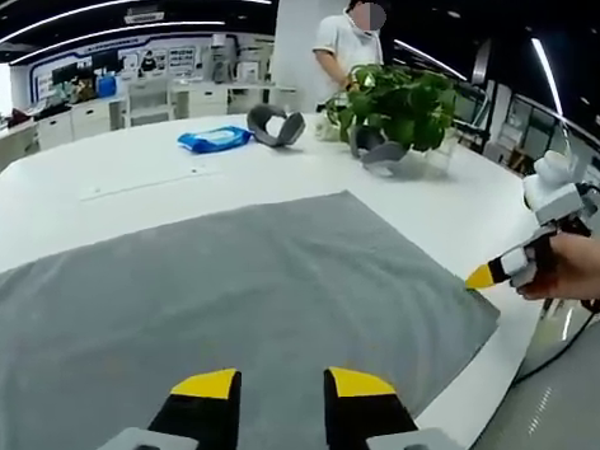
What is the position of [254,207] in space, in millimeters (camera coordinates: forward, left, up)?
(402, 68, 26)

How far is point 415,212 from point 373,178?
0.496ft

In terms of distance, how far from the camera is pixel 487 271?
0.252 m

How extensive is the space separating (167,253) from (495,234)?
0.606m

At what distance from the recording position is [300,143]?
2.462ft

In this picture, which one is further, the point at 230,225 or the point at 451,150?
the point at 451,150

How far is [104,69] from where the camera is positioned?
369.3cm

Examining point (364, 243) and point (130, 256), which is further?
point (364, 243)

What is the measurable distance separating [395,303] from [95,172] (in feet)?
2.108

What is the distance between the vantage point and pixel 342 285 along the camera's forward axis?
0.935ft

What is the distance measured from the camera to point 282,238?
0.343 m

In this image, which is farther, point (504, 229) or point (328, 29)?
point (328, 29)

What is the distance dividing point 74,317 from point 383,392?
0.923 feet

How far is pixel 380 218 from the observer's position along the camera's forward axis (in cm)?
43.3

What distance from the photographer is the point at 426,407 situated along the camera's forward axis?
0.170 meters

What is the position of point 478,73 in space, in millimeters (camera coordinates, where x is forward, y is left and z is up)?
(1403, -1296, 1138)

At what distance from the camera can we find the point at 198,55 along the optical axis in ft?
15.826

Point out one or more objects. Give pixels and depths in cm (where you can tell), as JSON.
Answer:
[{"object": "white shirt", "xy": [348, 47], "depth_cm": 141.3}, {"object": "round white table", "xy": [61, 193]}]
